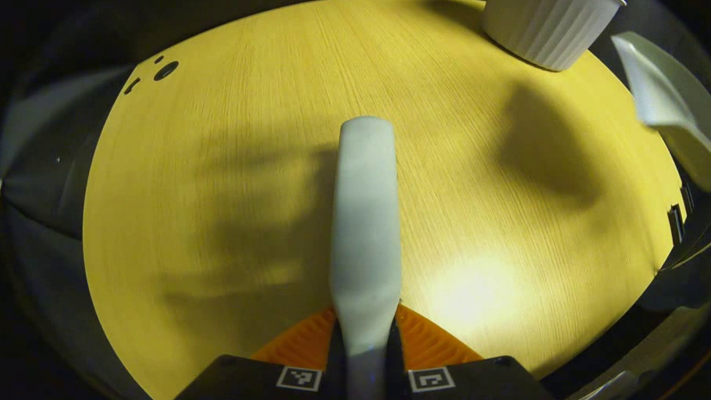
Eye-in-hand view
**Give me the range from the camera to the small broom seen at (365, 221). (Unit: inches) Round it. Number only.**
5

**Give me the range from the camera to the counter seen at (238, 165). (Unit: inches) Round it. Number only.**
8

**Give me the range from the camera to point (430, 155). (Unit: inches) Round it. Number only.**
8

